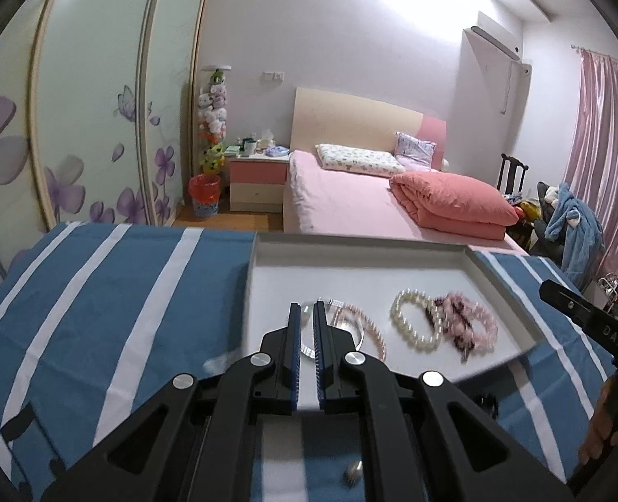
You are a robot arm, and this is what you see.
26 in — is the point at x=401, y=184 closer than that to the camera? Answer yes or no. No
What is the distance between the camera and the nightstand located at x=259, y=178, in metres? That's 1.805 m.
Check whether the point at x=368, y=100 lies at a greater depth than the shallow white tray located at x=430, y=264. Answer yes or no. Yes
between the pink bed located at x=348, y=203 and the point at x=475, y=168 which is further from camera The more distant is the point at x=475, y=168.
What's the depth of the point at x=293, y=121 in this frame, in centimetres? It's 185.3 cm away.
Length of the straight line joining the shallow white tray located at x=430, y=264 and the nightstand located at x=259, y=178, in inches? Close to 65.6 in.
